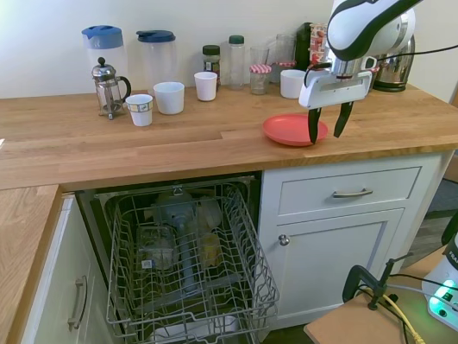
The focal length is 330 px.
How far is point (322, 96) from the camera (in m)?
0.768
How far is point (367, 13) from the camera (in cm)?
55.7
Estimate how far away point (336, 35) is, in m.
0.601
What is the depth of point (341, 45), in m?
0.604
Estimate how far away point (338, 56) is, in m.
0.630
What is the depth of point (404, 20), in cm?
60.9
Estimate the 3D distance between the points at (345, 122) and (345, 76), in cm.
13.6
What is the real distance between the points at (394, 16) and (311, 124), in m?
0.311
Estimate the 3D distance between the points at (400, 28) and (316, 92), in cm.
19.5
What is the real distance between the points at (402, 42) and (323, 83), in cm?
16.5
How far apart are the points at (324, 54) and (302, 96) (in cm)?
10.0
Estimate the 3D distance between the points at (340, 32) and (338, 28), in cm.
0.7
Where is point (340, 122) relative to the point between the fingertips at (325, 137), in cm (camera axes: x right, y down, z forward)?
3.6, -3.9, -0.8
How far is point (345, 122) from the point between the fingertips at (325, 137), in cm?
6.2
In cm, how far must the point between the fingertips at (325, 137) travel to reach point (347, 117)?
7.3
